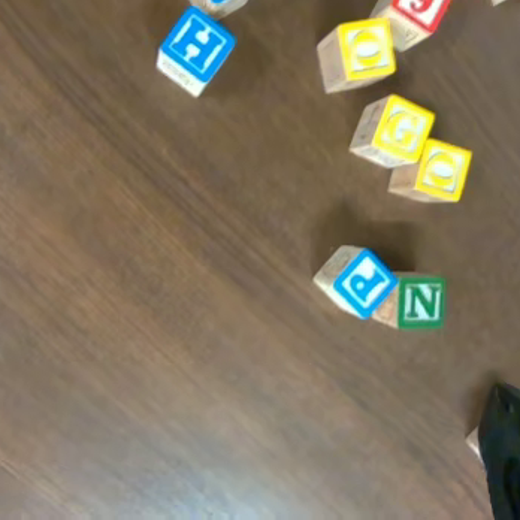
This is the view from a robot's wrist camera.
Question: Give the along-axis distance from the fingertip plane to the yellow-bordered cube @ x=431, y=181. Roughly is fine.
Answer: 199mm

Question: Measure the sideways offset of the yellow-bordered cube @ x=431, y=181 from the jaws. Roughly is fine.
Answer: Right 127mm

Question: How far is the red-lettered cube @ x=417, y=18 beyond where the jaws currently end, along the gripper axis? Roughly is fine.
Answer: 232mm

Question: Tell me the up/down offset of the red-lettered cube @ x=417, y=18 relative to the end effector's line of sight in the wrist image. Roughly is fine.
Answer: Up 71mm

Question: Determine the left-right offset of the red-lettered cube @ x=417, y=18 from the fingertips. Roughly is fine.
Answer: Right 116mm

